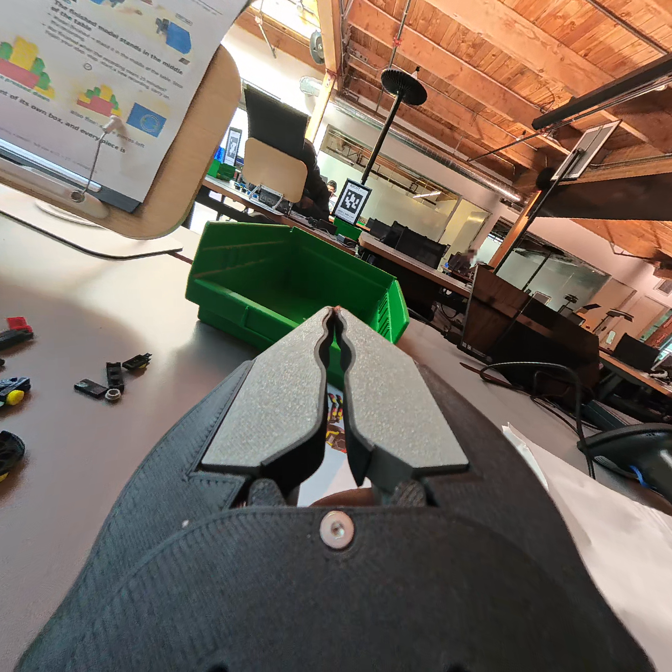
> how far is it the spot at (626, 45) to the spot at (359, 42)
Answer in cm. Just the number.
369
> how far is it the spot at (280, 477) to the spot at (563, 487)
Answer in cm. Just the number.
19
> how far is it the spot at (394, 0) to the spot at (441, 17)
Answer in cm. Just the number.
66
